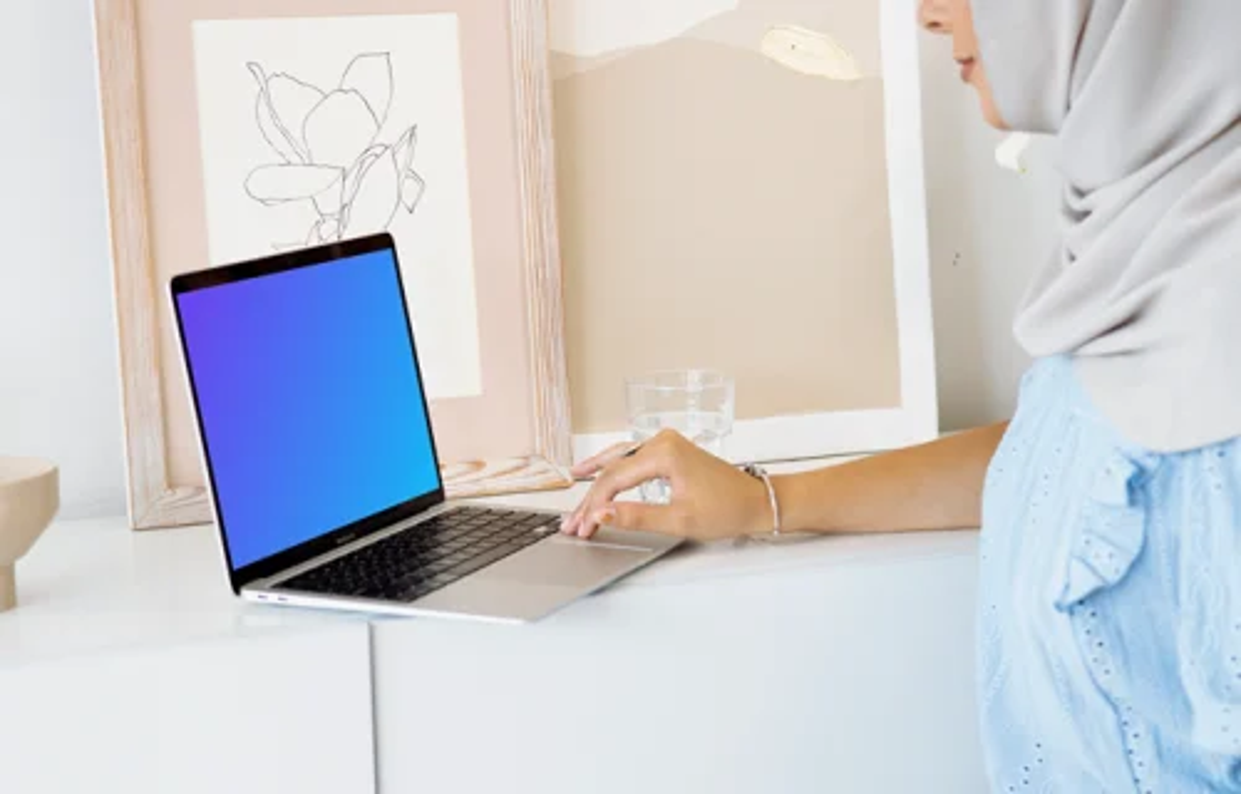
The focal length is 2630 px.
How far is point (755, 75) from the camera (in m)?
2.127
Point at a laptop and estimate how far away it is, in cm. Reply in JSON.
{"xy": [356, 452], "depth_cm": 189.7}
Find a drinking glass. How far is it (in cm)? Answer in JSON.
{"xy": [681, 413], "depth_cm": 204.3}
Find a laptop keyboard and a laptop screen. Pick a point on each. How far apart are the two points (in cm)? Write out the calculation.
Laptop keyboard: pixel (428, 554), depth ≈ 184.7 cm
Laptop screen: pixel (306, 400), depth ≈ 185.9 cm
Difference in the image plane ≈ 13.9 cm
Depth difference = 185.9 − 184.7 = 1.2 cm
Total distance = √(difference in the image plane² + depth difference²) = √(13.9² + 1.2²) = 14.0 cm
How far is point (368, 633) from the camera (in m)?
1.745
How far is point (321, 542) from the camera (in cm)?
184.6
